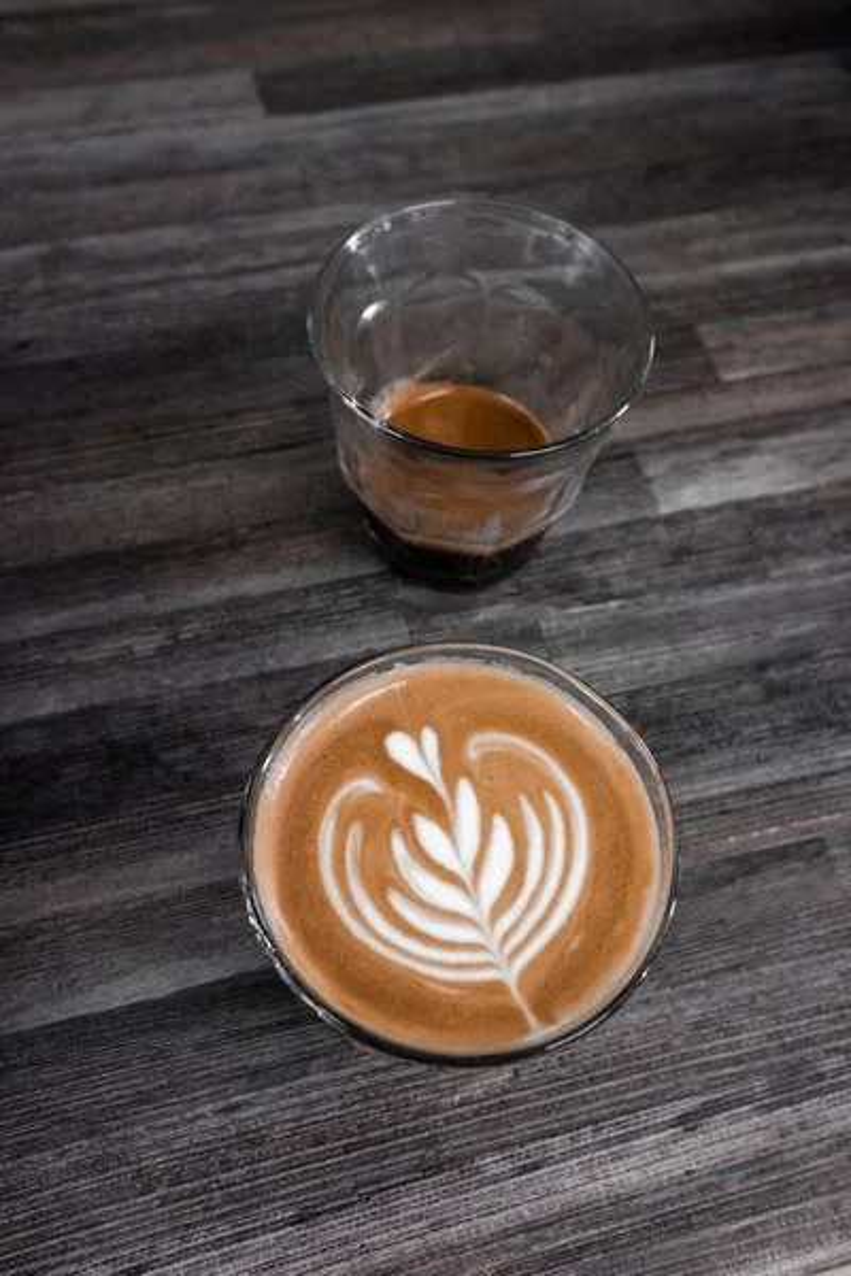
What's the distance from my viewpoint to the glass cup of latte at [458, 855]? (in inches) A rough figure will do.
approximately 15 inches

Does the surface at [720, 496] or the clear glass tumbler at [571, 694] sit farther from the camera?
the surface at [720, 496]

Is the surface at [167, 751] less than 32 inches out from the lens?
yep

